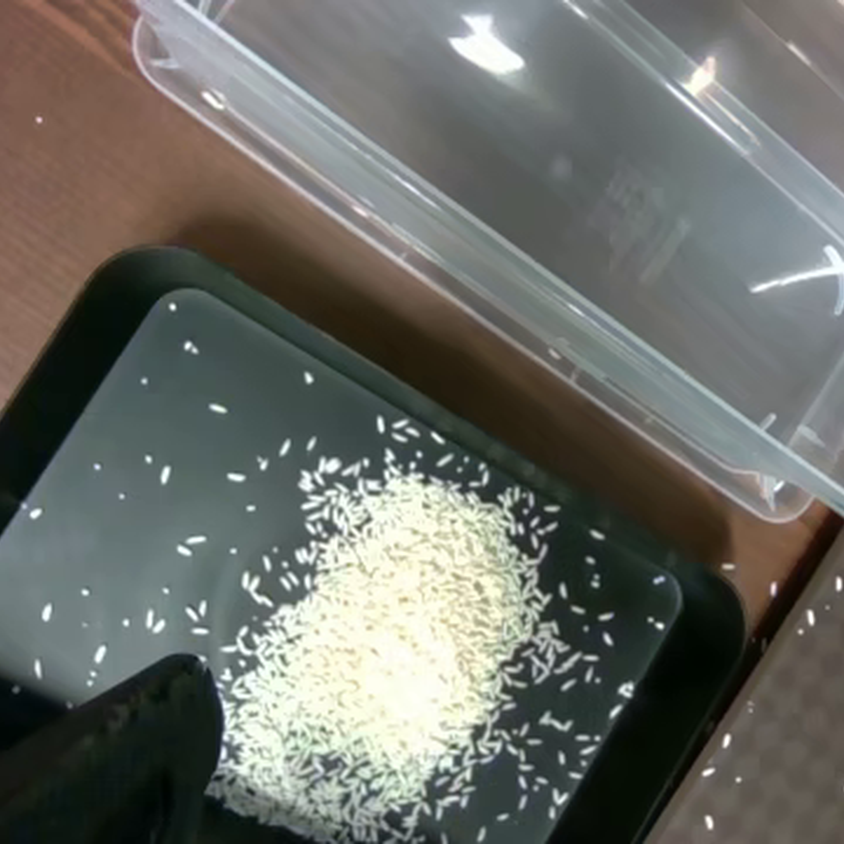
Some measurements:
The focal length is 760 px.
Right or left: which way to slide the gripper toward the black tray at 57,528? left
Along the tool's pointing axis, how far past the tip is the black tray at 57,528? 15.8 cm
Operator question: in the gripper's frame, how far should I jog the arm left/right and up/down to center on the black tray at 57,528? 17.5 cm to the left, 8.3 cm down
